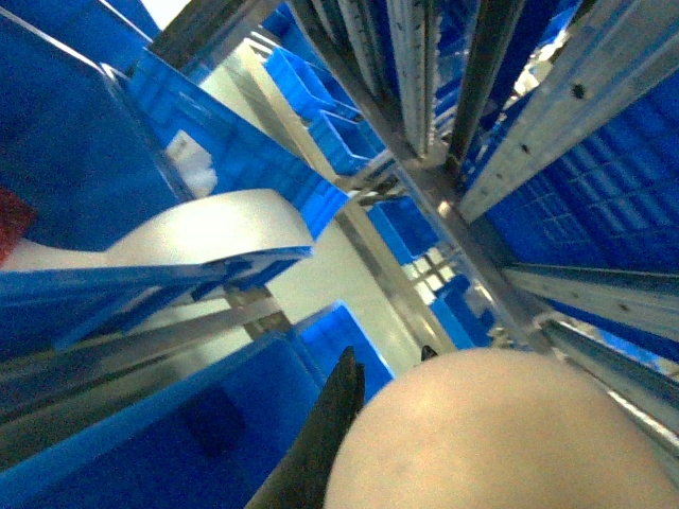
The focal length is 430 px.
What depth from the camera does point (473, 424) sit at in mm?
70

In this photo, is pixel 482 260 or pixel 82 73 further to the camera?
pixel 482 260

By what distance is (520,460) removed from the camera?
6.4cm

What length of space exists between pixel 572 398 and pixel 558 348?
657 millimetres

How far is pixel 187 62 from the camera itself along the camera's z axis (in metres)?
0.81

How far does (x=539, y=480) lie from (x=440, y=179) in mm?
789

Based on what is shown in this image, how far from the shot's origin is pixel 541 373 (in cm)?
7.8

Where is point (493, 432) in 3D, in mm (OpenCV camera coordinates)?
(23, 27, 68)

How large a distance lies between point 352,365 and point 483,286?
2.252ft

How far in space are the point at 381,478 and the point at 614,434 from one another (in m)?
0.04

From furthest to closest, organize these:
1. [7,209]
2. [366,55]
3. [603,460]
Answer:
[366,55] → [7,209] → [603,460]

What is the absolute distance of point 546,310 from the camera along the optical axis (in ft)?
2.28

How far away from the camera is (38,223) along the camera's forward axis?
1.836 ft

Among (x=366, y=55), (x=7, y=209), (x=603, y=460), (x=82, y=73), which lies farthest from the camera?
(x=366, y=55)

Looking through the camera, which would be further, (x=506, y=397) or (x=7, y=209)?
(x=7, y=209)

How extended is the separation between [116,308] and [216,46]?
640mm

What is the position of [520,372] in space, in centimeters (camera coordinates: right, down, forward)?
(3.2, 2.0, 7.8)

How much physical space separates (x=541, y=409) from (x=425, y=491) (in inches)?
0.96

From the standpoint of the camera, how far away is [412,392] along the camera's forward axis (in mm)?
80

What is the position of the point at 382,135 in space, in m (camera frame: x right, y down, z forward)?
(0.066, -0.253, 0.843)

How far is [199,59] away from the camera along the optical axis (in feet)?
2.67

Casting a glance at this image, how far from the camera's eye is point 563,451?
66mm

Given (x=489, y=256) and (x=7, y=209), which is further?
(x=489, y=256)
